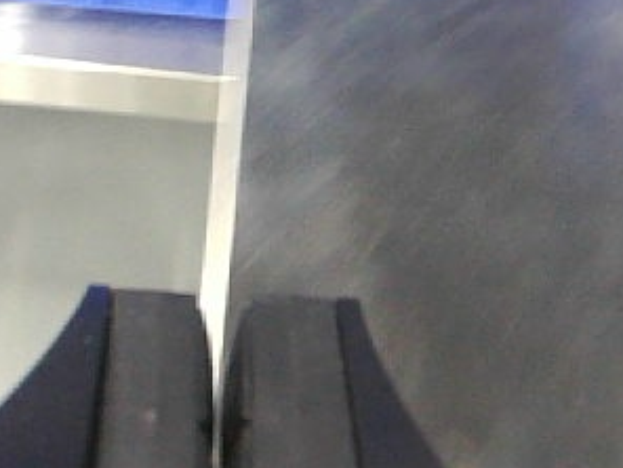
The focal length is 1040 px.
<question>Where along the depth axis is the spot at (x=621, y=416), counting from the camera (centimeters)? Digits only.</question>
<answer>26.3</answer>
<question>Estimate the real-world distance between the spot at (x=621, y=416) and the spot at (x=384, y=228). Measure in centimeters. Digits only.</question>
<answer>7.1</answer>
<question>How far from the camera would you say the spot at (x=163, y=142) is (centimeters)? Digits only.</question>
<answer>123.0</answer>
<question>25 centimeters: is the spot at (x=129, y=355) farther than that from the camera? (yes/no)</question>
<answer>No</answer>
